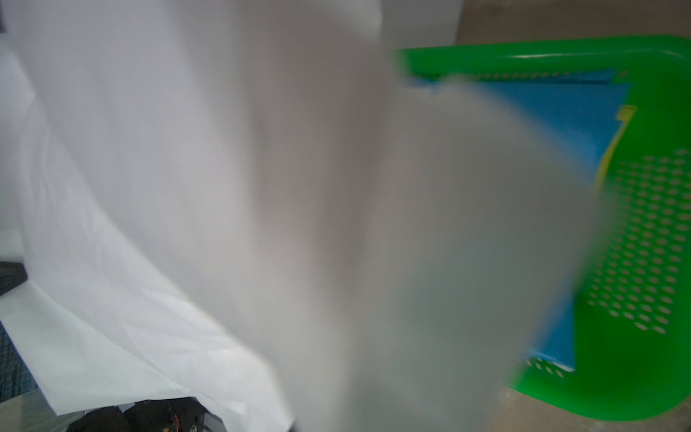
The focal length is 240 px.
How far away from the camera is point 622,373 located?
228 mm

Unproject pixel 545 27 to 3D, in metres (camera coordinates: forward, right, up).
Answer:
(0.280, 0.236, 0.202)

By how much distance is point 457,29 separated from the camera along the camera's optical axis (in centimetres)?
31.0

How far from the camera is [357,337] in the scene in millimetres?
139

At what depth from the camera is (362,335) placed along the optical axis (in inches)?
5.49

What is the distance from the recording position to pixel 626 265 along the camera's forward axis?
0.242 meters

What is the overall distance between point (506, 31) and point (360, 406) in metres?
0.394

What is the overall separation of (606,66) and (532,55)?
0.054 meters

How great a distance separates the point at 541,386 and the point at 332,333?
226mm

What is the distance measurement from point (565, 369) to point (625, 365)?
65 mm

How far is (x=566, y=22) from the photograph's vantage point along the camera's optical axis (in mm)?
273

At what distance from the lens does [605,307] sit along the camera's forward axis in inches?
9.63

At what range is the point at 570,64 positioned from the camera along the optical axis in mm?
208

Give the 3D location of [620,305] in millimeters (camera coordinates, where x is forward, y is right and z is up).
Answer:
(240, 277, -84)

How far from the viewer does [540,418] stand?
0.274 meters

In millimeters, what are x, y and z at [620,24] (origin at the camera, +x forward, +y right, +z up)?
(257, 296, 188)
